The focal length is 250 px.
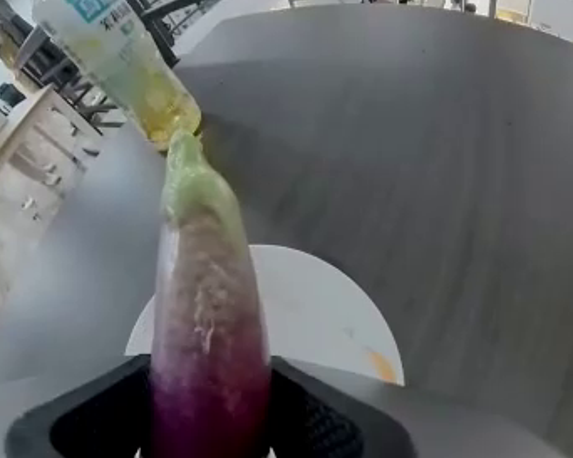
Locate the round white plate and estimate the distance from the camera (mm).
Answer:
[334,304], 129 mm

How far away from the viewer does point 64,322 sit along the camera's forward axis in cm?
16.2

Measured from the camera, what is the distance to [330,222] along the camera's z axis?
0.526ft

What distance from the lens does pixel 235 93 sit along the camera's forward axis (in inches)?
9.87

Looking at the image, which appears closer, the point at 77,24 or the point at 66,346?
the point at 77,24

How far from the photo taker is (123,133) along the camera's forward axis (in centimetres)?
28.0

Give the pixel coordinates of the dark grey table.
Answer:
[510,187]

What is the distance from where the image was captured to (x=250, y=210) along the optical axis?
0.579ft

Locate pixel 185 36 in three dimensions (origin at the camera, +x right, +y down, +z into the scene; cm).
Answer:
(-95.8, -212.5, 223.1)

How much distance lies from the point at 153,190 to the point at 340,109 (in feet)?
0.58

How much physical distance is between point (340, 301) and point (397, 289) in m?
0.03

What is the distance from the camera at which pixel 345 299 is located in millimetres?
129

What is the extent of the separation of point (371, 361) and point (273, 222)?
98 mm

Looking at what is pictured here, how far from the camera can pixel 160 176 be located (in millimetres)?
217

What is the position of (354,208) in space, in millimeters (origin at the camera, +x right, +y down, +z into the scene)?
(42, -12, 161)

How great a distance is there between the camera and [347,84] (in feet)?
0.71

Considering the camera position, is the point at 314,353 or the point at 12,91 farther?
the point at 12,91

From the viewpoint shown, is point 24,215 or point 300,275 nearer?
point 300,275

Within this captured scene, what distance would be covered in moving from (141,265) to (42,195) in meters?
2.84
